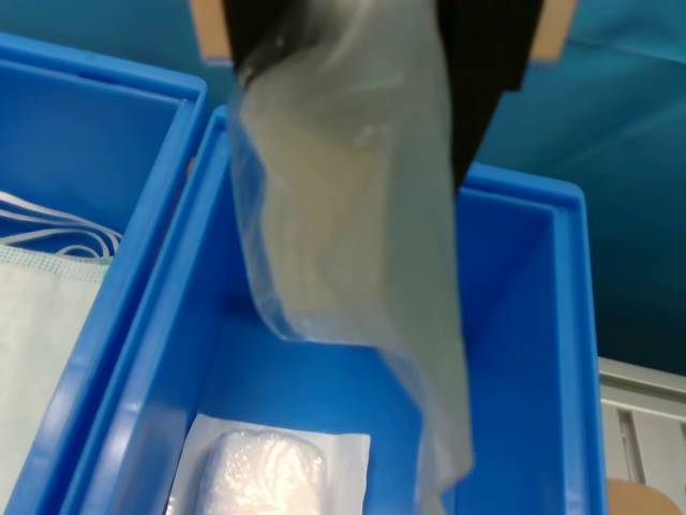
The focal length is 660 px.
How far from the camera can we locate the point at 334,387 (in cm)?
35.0

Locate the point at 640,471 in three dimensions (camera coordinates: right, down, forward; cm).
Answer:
(16.7, 12.3, 38.0)

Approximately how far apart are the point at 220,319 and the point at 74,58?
5.79 inches

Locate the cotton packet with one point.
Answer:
(355, 246)

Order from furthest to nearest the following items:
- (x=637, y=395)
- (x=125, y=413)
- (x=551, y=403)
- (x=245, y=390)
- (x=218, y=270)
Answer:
(x=637, y=395) → (x=245, y=390) → (x=218, y=270) → (x=551, y=403) → (x=125, y=413)

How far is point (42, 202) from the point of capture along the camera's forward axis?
352 millimetres

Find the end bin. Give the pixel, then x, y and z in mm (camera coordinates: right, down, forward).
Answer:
(526,355), at (74, 41, 271)

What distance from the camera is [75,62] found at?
27.1cm

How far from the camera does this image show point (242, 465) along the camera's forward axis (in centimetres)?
27.7

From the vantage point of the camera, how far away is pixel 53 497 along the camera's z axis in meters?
0.189

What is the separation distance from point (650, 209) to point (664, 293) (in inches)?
3.71

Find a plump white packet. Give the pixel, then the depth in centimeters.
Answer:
[268, 471], 27.7 centimeters

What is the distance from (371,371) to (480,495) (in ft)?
0.308

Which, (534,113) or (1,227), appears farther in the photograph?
(534,113)

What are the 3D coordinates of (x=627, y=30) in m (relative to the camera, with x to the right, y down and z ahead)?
(0.154, -0.124, 0.367)

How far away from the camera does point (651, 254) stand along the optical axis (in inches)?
19.35

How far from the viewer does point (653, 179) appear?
44.0cm

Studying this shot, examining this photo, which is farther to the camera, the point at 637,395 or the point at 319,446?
the point at 637,395

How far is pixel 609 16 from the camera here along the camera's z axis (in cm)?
36.3

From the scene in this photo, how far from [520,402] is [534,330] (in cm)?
2.9
